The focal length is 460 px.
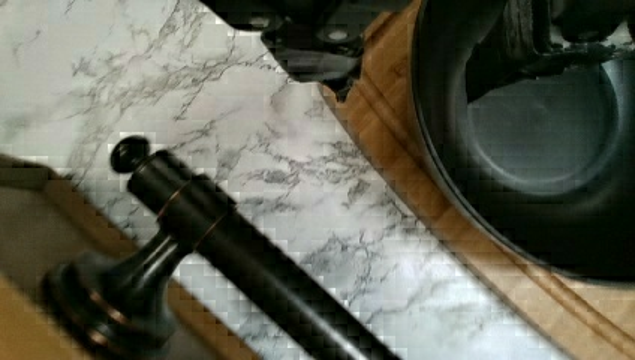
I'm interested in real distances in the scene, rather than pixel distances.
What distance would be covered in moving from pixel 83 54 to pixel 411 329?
240mm

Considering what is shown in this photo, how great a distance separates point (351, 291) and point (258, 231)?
0.10m

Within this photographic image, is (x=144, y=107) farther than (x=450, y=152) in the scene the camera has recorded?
Yes

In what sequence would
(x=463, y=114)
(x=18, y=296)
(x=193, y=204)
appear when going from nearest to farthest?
(x=18, y=296)
(x=193, y=204)
(x=463, y=114)

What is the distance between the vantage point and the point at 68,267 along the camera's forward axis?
159 millimetres

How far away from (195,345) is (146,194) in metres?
0.09

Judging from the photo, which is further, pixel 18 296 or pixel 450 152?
pixel 450 152

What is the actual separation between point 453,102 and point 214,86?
13.2cm

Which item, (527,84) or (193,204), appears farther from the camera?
(527,84)

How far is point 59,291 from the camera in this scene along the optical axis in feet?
0.49

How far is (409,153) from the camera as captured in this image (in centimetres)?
24.5

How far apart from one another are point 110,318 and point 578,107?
0.25 metres

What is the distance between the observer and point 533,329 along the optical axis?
25.2 cm

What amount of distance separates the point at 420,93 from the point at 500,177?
0.09 m

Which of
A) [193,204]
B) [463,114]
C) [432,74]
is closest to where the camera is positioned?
[193,204]

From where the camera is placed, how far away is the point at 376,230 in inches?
10.14

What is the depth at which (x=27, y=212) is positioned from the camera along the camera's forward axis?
198mm

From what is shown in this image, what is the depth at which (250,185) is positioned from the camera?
25.8 cm

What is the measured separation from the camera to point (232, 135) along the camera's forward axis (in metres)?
0.26

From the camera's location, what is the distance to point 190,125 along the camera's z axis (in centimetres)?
26.1

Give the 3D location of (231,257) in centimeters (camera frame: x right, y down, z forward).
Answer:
(-3.4, 3.0, 16.8)

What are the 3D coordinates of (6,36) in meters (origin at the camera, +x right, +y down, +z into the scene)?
(-0.183, -0.080, 0.265)

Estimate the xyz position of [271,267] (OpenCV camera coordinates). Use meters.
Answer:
(-0.019, 0.034, 0.169)
